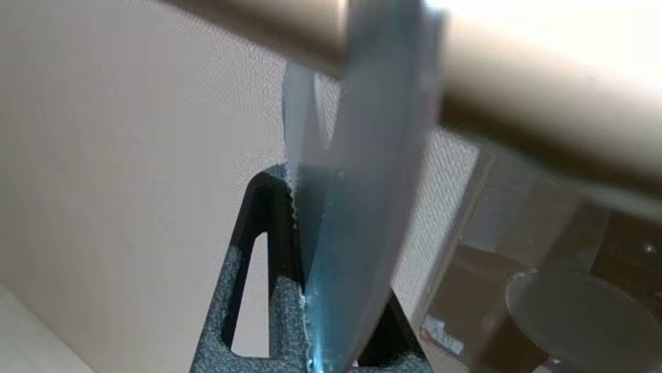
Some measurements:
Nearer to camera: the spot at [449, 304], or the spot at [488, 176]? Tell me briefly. The spot at [488, 176] is nearer the lens.
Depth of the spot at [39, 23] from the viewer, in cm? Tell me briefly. Approximately 25.5 centimetres.
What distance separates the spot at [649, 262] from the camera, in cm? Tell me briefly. It's roughly 12.3 centimetres from the lens.
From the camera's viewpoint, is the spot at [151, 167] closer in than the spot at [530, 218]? No
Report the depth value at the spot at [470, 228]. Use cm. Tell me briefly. About 14.7 centimetres.
